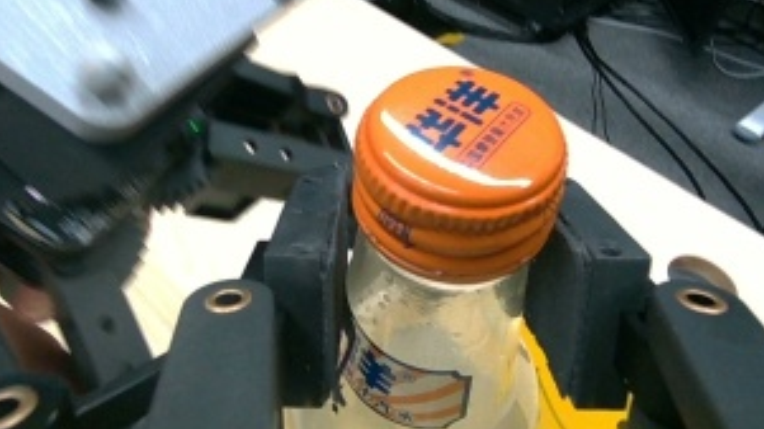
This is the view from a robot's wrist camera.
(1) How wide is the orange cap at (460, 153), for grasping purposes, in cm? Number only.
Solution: 2.6
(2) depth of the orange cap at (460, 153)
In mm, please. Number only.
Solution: 68
